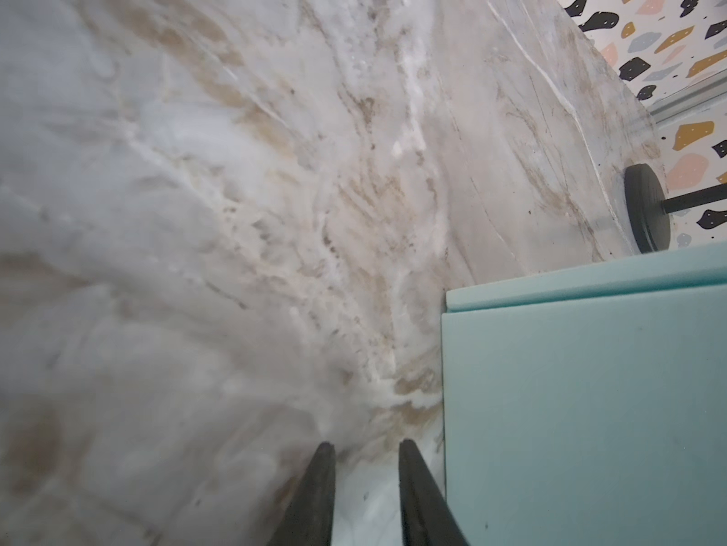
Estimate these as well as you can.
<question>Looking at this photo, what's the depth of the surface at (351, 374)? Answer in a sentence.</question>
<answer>The camera is separated from the surface at (351, 374) by 108 millimeters.</answer>
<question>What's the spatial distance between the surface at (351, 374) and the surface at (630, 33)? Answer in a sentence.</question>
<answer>Taking depth into account, the surface at (351, 374) and the surface at (630, 33) are 584 millimeters apart.</answer>
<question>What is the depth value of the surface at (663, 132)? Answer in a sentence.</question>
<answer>The camera sees the surface at (663, 132) at a depth of 595 millimeters.</answer>
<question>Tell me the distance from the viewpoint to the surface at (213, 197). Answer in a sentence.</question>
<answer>Looking through the camera, the surface at (213, 197) is about 91 millimeters away.</answer>
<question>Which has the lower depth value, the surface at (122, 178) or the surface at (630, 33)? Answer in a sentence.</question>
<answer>Comparing the surface at (122, 178) and the surface at (630, 33), the smaller distance from the camera belongs to the surface at (122, 178).</answer>
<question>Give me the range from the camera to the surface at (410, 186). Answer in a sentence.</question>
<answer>From the lens, the surface at (410, 186) is about 142 millimeters away.</answer>
